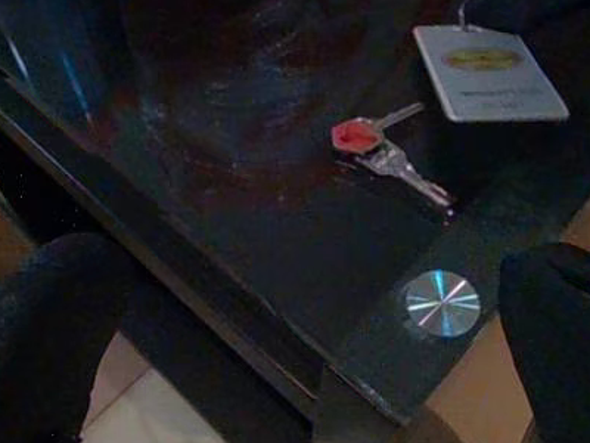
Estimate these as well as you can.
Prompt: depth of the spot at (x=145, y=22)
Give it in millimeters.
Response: 343 mm

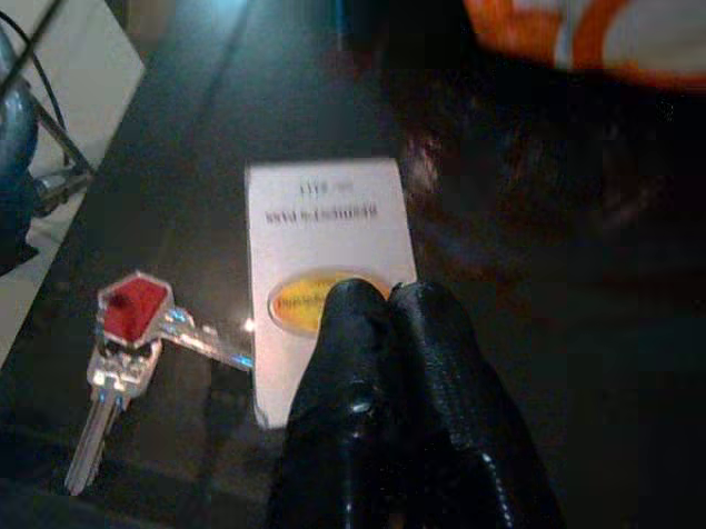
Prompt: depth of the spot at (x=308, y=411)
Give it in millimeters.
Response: 62 mm

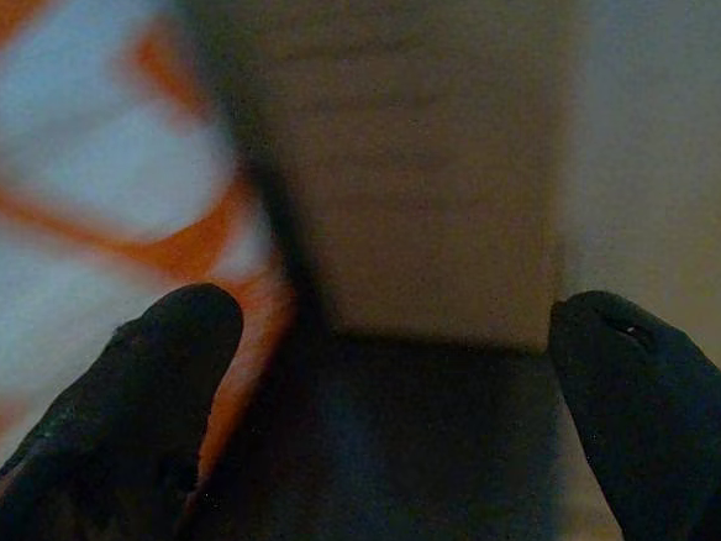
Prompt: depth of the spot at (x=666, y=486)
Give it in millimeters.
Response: 66 mm

